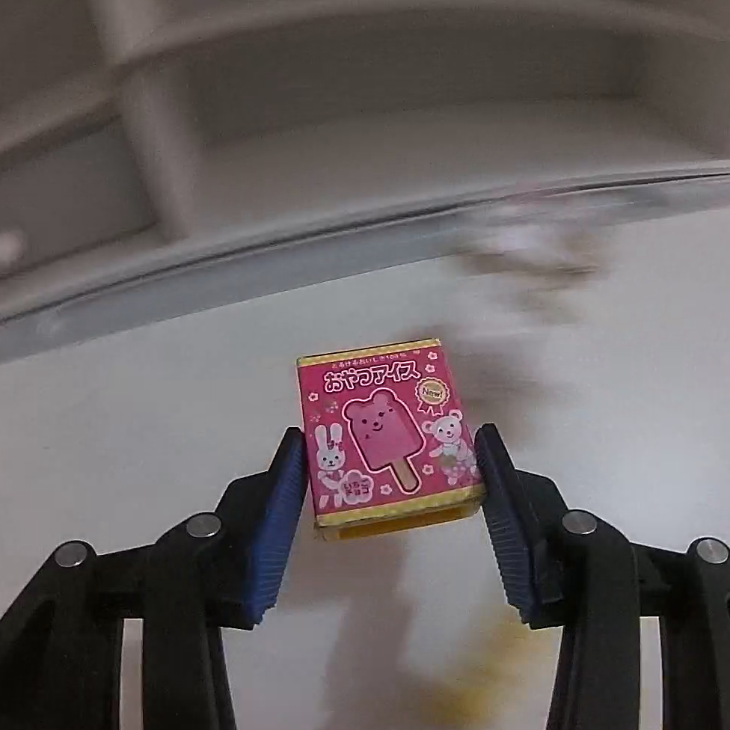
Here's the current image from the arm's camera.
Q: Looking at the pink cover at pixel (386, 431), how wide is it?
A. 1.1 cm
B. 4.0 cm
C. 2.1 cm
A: B
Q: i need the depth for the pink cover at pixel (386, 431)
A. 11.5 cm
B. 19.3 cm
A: A
